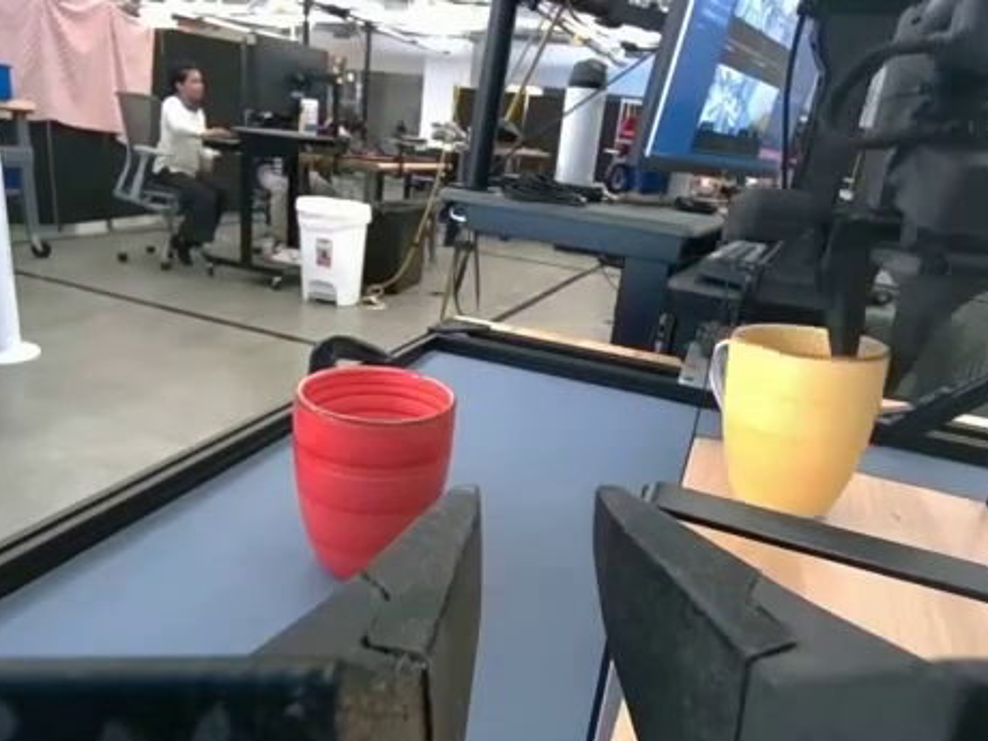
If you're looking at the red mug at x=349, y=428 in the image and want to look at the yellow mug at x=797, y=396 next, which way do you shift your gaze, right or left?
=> right
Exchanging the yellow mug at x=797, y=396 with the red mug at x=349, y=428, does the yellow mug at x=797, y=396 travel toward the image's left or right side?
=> left
